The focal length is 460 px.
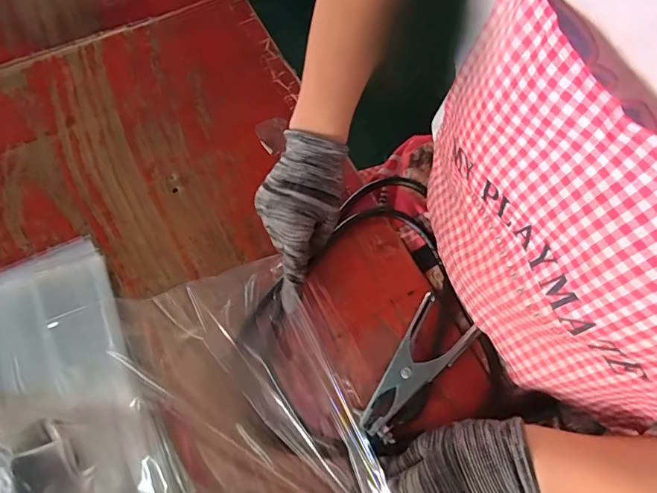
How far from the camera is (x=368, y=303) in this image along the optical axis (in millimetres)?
442

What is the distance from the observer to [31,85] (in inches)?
20.24

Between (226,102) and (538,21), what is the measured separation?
367 millimetres

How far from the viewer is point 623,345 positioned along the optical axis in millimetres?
246

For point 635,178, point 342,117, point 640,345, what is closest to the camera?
point 635,178

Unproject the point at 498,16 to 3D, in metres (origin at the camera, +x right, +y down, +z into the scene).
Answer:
(0.098, -0.133, 0.263)

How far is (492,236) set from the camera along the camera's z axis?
12.52 inches

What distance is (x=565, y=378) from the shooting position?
0.31 m

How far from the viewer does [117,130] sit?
49.9 cm

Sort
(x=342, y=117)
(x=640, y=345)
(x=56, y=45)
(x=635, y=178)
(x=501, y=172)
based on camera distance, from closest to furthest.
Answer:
1. (x=635, y=178)
2. (x=640, y=345)
3. (x=501, y=172)
4. (x=342, y=117)
5. (x=56, y=45)

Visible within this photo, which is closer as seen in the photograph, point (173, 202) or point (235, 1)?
point (173, 202)

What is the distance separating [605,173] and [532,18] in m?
0.09

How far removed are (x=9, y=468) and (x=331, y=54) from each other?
395mm

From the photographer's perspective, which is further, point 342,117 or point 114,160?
point 114,160

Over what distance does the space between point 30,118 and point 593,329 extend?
22.24 inches

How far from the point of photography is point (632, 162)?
0.21 m

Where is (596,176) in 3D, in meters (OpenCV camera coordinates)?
(0.136, -0.035, 0.231)

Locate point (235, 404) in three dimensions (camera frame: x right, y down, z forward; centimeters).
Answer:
(-8.0, 13.6, 39.4)

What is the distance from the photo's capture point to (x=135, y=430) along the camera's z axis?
0.38m

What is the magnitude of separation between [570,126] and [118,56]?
0.50m

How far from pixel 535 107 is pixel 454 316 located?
24.3cm

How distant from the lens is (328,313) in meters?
0.43
